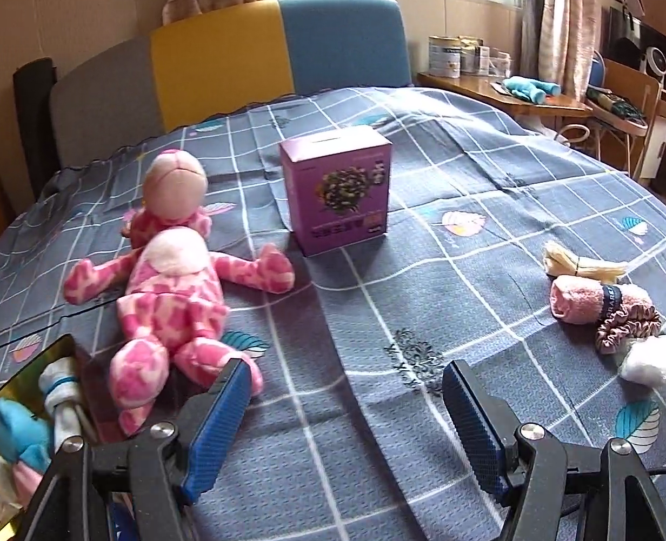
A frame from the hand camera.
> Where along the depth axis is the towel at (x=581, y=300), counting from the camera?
24.5 cm
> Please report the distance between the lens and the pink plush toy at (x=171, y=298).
22.8 cm
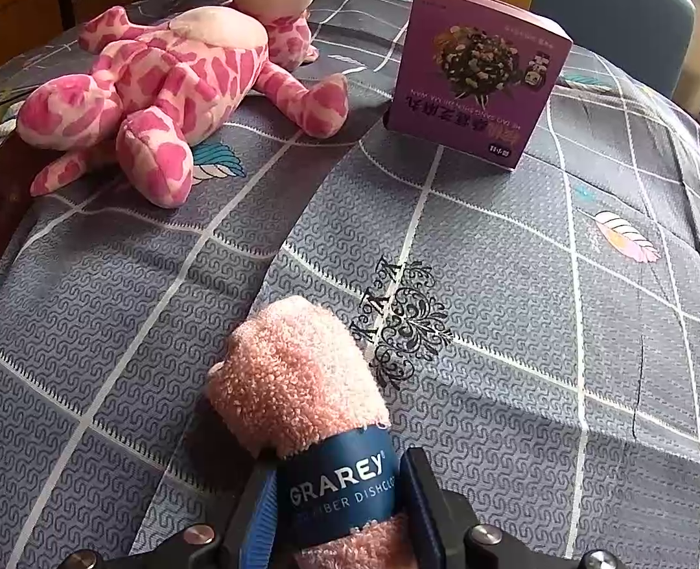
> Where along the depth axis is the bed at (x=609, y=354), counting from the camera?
18.1 cm
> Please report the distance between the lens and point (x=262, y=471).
9.5 cm
